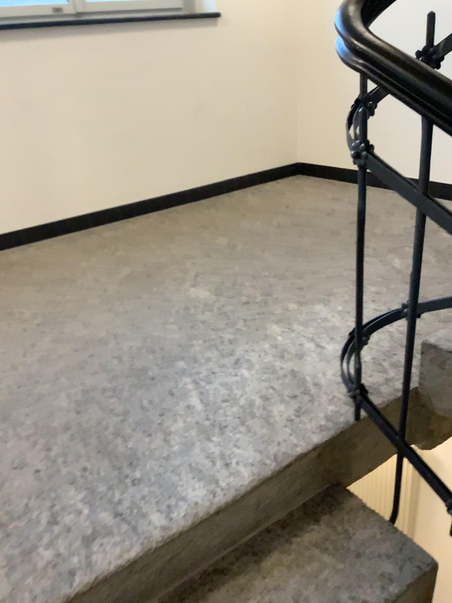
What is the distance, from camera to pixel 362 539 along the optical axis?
114cm

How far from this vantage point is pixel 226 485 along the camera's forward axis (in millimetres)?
1132

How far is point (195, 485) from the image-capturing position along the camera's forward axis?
3.73 ft

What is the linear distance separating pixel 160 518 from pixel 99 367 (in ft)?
2.18

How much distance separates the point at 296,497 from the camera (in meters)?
1.24

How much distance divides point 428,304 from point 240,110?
8.99 ft

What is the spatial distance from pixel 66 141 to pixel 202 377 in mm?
1894

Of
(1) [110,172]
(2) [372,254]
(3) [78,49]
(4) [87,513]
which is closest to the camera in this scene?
(4) [87,513]

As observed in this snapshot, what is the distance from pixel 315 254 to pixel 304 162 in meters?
1.62

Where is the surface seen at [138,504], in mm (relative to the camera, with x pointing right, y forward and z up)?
(-187, 1103, -455)

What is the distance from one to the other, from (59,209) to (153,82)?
94cm

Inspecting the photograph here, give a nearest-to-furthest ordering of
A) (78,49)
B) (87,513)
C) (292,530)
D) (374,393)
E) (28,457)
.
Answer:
(87,513)
(292,530)
(28,457)
(374,393)
(78,49)

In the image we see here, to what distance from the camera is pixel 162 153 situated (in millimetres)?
3195

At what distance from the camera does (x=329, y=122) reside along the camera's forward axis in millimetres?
3457

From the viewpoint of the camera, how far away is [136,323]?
1881 mm

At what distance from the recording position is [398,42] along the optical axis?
2787mm

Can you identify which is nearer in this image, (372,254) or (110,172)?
(372,254)

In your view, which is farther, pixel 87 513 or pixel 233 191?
pixel 233 191

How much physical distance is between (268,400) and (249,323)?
1.50 feet

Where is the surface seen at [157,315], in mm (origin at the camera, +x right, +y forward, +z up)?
(-255, 1918, -78)

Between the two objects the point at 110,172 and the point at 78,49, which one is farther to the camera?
the point at 110,172

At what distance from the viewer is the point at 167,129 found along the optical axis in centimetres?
316

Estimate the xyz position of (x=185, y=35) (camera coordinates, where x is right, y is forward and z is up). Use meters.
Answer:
(-0.23, 3.03, 1.55)
